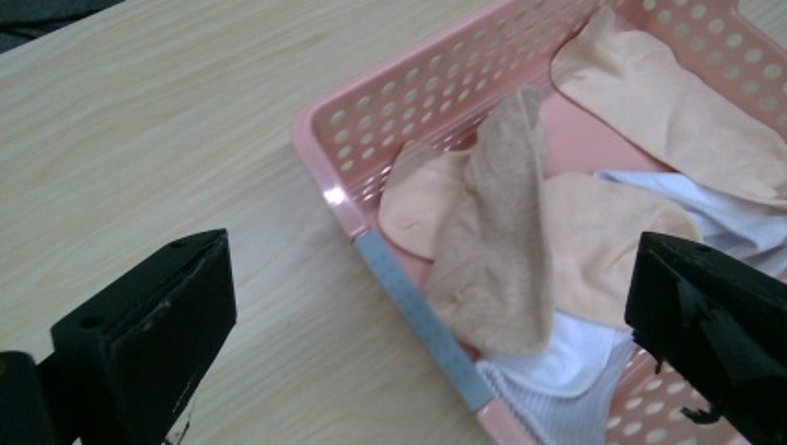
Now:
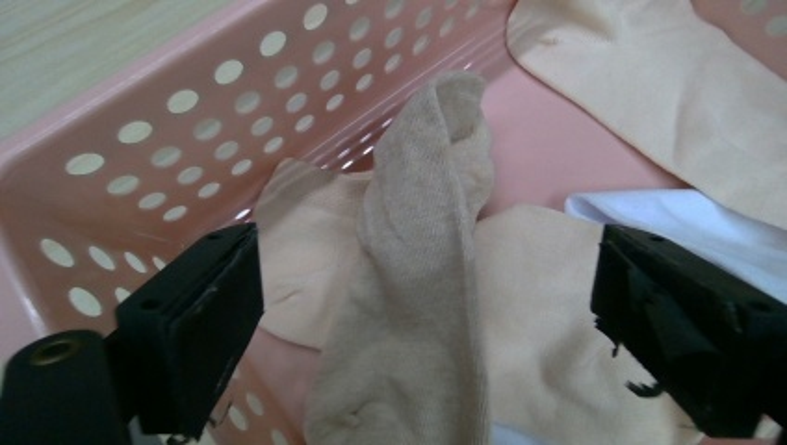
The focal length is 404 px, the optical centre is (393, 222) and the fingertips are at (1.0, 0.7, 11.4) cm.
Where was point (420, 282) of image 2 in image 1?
[508, 205]
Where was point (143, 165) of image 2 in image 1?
[354, 125]
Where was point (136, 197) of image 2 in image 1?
[341, 146]
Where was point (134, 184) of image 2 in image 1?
[345, 137]
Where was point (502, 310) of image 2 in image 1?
[554, 233]
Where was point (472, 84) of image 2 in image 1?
[537, 96]
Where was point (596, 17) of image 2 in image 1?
[611, 63]
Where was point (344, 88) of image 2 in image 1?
[453, 96]
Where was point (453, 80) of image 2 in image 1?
[528, 90]
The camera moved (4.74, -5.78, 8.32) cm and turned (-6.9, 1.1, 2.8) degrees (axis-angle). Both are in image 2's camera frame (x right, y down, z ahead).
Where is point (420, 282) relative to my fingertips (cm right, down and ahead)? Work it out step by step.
Same point in image 1: (508, 205)
Lens distortion: small
With the camera's turn undone = (508, 205) rotated by (6.9, -1.1, -2.8) degrees = (499, 151)
Disparity in y = 151 − 282 = -131 px
Pixels from centre = 151 − 222 = -71 px
Depth = (focal length × move down − pixels from centre × move ahead) / disparity = (404 × (-5.78) − (-71) × 8.32) / (-131) = (-2335.12 − (-590.72)) / (-131) = -1744.4 / (-131) = 13.3 cm
Right of the camera = (x − centre x) × depth / focal length = (420 − 393) × 13.3 / 404 = 0.9 cm
Down from the camera = (y − centre y) × depth / focal length = (282 − 222) × 13.3 / 404 = 2.0 cm
From the fingertips = (right, down, depth) − fingertips = (0.9, 2.0, 13.3) − (1.0, 0.7, 11.4) = (-0.1, 1.3, 1.9) cm
Between the fingers? no
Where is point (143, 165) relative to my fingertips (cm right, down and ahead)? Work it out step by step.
Same point in image 1: (354, 125)
Lens distortion: small
With the camera's turn undone = (354, 125) rotated by (6.9, -1.1, -2.8) degrees = (338, 74)
Disparity in x = 338 − 143 = 195 px
Pixels from centre = 338 − 393 = -55 px
Depth = (focal length × move right − pixels from centre × move ahead) / disparity = (404 × 4.74 − (-55) × 8.32) / 195 = (1914.96 − (-457.6)) / 195 = 2372.56 / 195 = 12.2 cm
Right of the camera = (x − centre x) × depth / focal length = (143 − 393) × 12.2 / 404 = -7.5 cm
Down from the camera = (y − centre y) × depth / focal length = (165 − 222) × 12.2 / 404 = -1.7 cm
From the fingertips = (right, down, depth) − fingertips = (-7.5, -1.7, 12.2) − (1.0, 0.7, 11.4) = (-8.5, -2.4, 0.8) cm
Between the fingers? no
